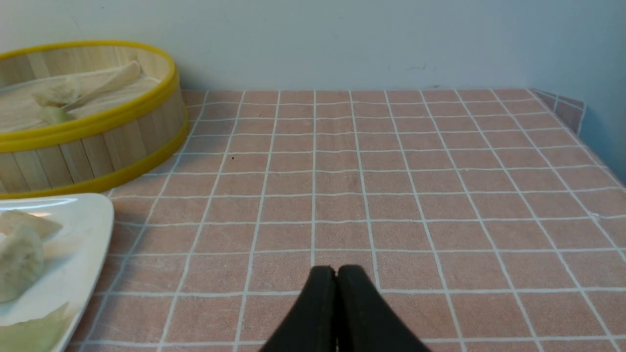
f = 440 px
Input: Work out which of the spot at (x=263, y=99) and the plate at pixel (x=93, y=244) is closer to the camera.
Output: plate at pixel (x=93, y=244)
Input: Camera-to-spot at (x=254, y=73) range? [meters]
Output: 0.612
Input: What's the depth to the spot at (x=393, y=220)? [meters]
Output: 0.383
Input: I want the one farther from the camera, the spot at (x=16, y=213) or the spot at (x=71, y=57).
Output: spot at (x=71, y=57)
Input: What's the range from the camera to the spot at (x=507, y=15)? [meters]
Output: 0.563
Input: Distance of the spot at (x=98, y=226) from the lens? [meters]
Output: 0.354
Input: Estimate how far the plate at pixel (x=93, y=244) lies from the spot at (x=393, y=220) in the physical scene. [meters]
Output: 0.241
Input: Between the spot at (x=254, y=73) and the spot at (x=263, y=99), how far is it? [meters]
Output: 0.050
